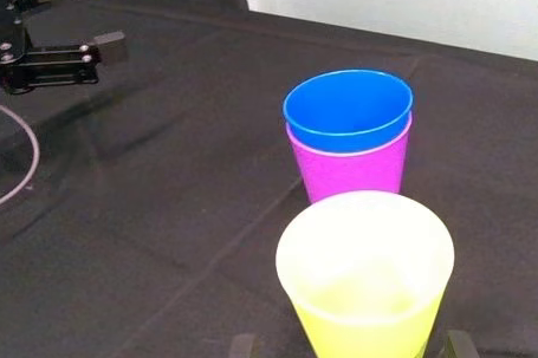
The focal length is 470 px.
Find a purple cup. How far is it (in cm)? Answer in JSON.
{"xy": [375, 169], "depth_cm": 22.5}
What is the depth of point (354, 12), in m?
0.843
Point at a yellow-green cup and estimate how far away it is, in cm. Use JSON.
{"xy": [367, 255], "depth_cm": 19.9}
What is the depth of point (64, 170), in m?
0.375
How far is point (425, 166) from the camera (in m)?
0.334
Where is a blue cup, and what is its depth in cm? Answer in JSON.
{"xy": [343, 110], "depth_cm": 26.5}
